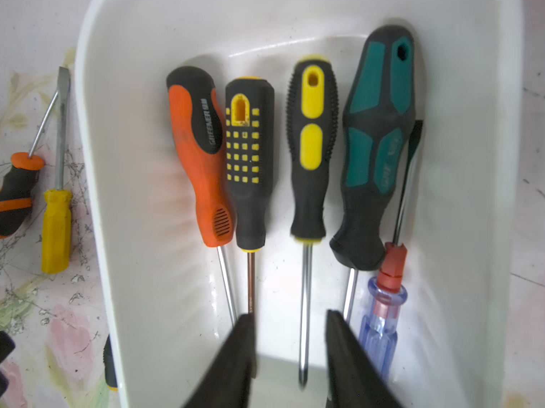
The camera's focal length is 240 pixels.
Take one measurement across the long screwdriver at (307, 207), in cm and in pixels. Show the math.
Real size ≈ 19.3 cm
Edges: (299, 382), (315, 55)
Size in the image = sqrt((315 - 299)^2 + (382 - 55)^2) = 327 px
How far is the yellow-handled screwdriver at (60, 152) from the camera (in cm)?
18.7
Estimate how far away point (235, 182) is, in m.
0.135
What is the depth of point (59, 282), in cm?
23.1
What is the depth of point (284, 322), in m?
0.167
